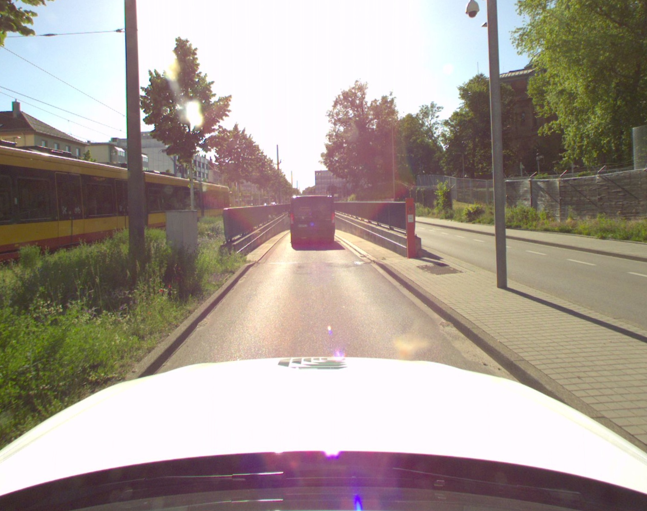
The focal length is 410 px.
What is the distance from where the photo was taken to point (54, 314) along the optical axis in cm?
455

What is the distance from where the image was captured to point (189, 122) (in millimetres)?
12670

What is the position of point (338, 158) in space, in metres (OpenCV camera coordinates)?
(2.74, -18.12, 76.80)

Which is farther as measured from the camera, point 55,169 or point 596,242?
point 596,242

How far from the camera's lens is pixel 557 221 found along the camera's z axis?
1733 centimetres

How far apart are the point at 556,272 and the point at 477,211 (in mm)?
17793

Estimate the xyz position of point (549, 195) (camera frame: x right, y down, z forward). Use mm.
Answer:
(10699, -2839, 19821)

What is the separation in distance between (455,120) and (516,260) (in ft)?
149

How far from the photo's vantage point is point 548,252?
1251 cm

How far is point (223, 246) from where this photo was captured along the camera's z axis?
11.7m

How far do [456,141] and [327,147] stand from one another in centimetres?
3248

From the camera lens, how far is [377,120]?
64.9m

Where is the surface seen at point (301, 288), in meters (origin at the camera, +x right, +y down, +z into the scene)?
(-0.43, 0.59, 7.86)

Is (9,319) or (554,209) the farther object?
(554,209)

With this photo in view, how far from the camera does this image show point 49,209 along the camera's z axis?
40.8 ft

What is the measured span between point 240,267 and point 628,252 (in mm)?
10045

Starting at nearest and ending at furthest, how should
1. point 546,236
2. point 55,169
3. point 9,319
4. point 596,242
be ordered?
point 9,319
point 55,169
point 596,242
point 546,236

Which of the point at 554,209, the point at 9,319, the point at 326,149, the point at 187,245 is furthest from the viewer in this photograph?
the point at 326,149

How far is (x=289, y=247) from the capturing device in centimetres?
1687

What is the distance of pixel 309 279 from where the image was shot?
8.98 metres

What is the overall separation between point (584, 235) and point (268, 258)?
1128cm

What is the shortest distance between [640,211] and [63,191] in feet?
64.5

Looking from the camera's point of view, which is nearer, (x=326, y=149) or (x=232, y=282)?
(x=232, y=282)
